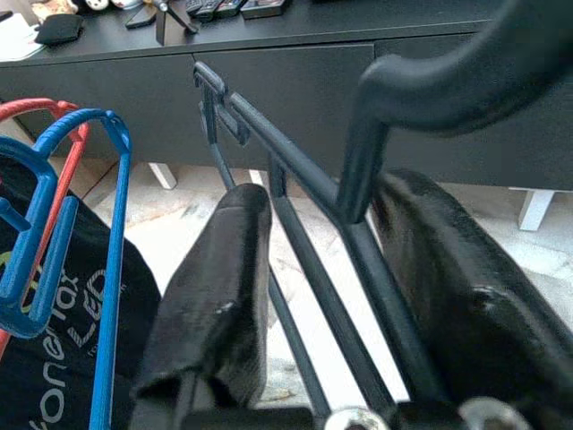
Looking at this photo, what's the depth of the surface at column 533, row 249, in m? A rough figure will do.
0.87 m
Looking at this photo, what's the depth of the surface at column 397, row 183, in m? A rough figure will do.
0.08 m
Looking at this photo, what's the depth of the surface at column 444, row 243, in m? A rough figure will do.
0.06 m
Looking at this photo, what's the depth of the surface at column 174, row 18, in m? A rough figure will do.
0.81 m
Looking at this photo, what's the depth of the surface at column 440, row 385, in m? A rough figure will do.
0.06 m
